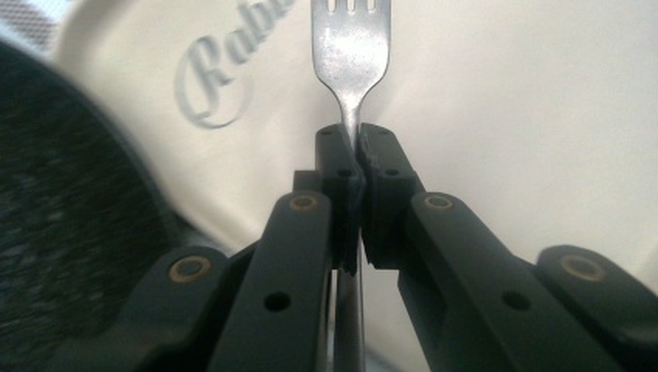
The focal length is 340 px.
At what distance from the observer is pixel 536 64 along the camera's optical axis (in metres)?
0.148

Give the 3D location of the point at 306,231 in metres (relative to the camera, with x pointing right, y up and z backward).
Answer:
(-0.005, -0.010, -0.071)

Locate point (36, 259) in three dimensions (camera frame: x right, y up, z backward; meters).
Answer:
(-0.109, -0.027, -0.124)

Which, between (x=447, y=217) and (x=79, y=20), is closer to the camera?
(x=447, y=217)

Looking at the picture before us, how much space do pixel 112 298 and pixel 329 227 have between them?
0.100 m

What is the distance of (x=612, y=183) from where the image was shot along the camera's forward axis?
15.3 centimetres

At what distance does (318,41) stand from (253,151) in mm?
51

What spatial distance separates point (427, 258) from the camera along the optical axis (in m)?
0.070

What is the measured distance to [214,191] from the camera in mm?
138

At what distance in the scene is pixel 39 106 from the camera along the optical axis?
11.6cm

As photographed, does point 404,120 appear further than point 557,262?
Yes

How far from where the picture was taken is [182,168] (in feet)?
0.450

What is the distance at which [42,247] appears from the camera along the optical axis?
0.124 m

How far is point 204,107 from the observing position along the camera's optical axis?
13.8 cm

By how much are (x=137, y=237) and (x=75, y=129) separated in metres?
0.043

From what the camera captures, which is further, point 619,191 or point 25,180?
point 619,191

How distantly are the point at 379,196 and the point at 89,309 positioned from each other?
11.8 centimetres

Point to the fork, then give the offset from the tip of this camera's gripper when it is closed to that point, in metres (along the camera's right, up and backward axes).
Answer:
[351, 53], offset (0.003, 0.041, -0.007)
